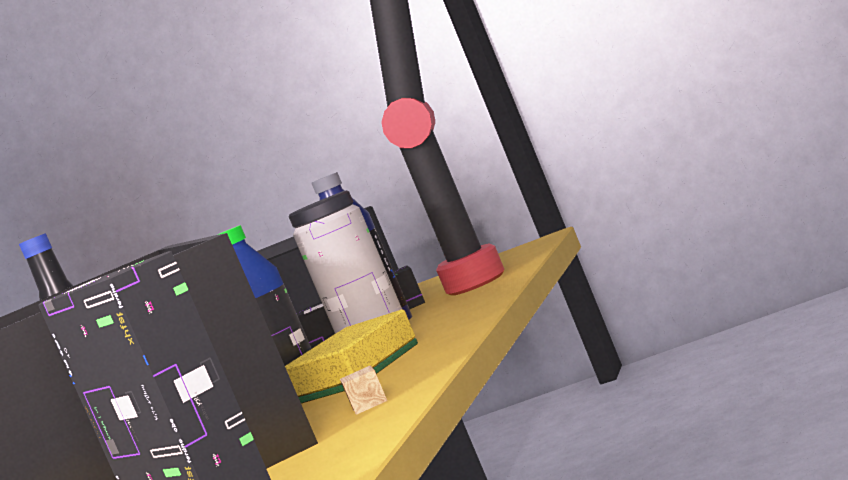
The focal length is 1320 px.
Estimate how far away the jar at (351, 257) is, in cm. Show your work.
Real size ≈ 6.9 cm
Endpoints: (310, 275), (375, 248)
Size in pixels = √((375 − 310)² + (275 − 248)²) = 70 px
Distance = focal length × real size / size in pixels = 1320 × 6.9 / 70 = 130.1 cm
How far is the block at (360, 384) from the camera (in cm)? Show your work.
Real size ≈ 3.0 cm
Endpoints: (355, 372), (371, 407)
Size in pixels = √((371 − 355)² + (407 − 372)²) = 38 px
Distance = focal length × real size / size in pixels = 1320 × 3.0 / 38 = 104.2 cm
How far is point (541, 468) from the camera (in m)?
3.35
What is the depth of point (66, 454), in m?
0.93
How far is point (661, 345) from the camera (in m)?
3.99
